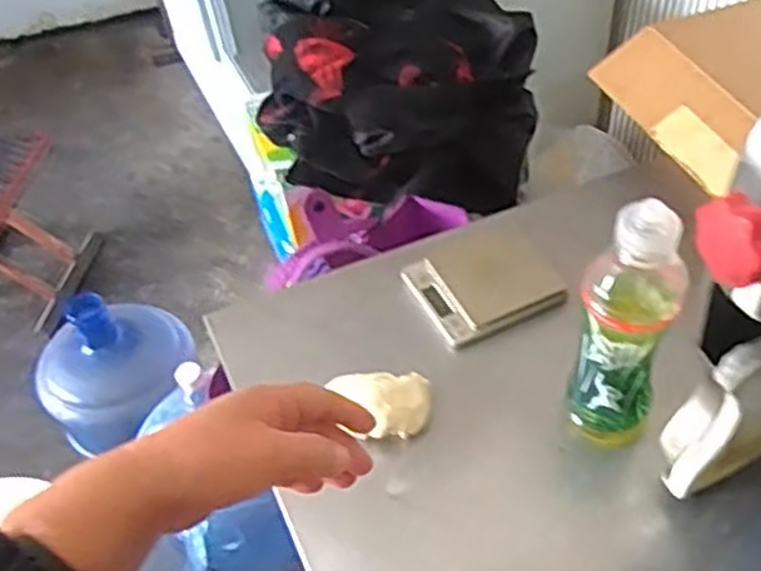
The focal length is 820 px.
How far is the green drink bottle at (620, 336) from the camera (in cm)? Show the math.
Opposite edges: (661, 202), (586, 438)
True span ≈ 18.4 cm
Apparent span = sqrt((661 - 586)^2 + (438 - 202)^2) = 248 px
Distance from the camera = focal length * true span / apparent span = 820 * 18.4 / 248 = 60.8 cm
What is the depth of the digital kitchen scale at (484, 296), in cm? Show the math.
Opposite edges: (420, 309), (543, 255)
True span ≈ 12.6 cm
Apparent span = sqrt((543 - 420)^2 + (309 - 255)^2) = 134 px
Distance from the camera = focal length * true span / apparent span = 820 * 12.6 / 134 = 77.1 cm
